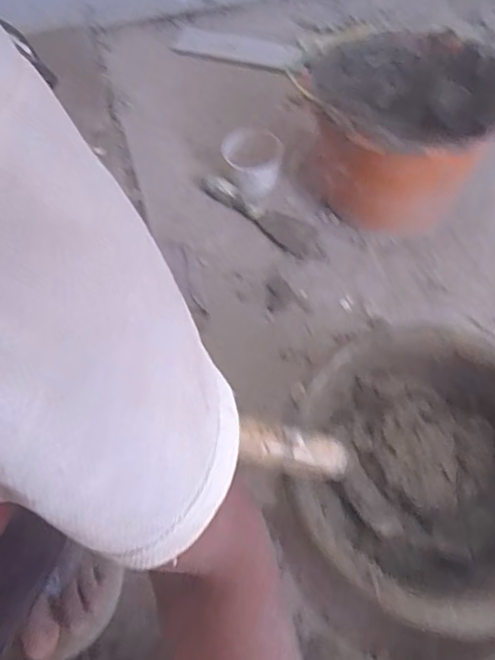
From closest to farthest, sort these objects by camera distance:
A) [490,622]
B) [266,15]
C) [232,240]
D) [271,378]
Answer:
[490,622], [271,378], [232,240], [266,15]

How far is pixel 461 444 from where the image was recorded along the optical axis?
52.9 cm

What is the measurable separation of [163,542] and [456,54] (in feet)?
2.40

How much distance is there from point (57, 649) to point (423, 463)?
357 millimetres

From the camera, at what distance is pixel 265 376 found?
72.1cm

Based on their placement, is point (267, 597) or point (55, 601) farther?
point (55, 601)

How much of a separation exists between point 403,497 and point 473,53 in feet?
1.91

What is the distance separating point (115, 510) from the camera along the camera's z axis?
0.23 m

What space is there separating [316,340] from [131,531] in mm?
501

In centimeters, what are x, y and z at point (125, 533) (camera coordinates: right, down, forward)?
(-5.2, 8.5, 24.4)

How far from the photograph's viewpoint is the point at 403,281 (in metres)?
0.78

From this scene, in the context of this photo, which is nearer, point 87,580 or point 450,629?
point 450,629

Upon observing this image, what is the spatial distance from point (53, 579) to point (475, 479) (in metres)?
0.39

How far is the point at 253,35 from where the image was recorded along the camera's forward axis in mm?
1079

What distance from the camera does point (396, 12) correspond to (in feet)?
3.69

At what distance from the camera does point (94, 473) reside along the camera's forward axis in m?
0.21

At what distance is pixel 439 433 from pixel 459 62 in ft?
1.65

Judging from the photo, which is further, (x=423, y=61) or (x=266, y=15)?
(x=266, y=15)

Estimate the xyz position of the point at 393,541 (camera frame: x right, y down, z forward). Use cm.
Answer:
(12.9, 18.4, 51.4)

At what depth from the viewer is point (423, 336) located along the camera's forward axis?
0.56 metres

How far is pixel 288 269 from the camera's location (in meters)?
0.78

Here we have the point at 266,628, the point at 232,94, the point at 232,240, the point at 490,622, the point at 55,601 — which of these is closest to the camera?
the point at 266,628

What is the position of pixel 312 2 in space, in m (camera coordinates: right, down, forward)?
(0.136, -0.683, 1.111)
